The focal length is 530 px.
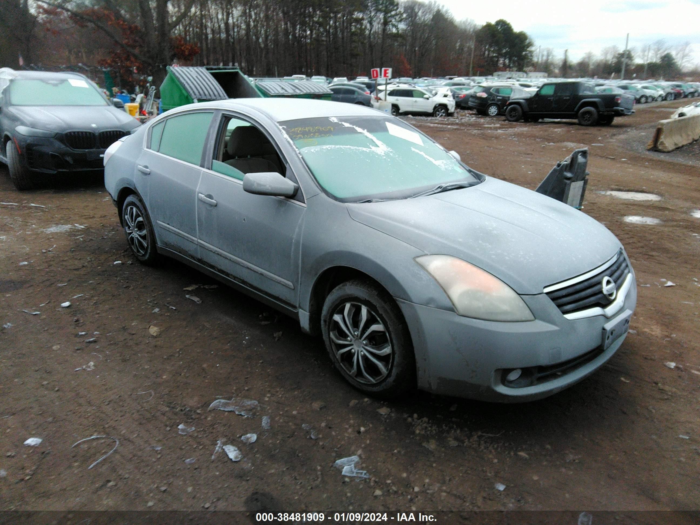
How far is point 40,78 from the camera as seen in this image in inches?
363

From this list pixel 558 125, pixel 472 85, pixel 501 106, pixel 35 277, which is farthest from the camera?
pixel 472 85

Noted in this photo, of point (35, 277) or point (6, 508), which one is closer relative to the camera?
point (6, 508)

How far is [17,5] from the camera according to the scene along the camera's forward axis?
4400 centimetres

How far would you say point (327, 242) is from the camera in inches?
119

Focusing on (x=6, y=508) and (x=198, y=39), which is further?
(x=198, y=39)

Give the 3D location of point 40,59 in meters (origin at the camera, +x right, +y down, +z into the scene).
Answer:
(-30.26, -19.84, 51.59)

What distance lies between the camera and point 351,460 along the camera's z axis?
2590 millimetres

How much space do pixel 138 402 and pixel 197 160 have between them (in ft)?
6.23

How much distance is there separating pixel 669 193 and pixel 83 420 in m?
9.27

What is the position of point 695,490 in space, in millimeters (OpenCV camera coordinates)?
(1569, 1035, 2395)

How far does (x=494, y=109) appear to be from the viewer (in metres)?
26.3

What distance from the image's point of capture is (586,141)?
660 inches

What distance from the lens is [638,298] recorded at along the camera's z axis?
4449 mm

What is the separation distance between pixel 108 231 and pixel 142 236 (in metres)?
1.67

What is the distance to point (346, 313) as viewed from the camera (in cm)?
300

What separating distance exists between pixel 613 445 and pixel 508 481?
653 mm

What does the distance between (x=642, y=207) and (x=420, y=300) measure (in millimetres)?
6655

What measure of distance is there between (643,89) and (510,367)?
49354 mm

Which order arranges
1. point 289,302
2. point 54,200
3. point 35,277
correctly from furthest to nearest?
point 54,200 > point 35,277 > point 289,302

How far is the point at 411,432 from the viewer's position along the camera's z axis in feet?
9.17

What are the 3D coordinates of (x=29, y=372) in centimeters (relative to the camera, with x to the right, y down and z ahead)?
(-200, 69, 330)

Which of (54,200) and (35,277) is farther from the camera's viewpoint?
(54,200)
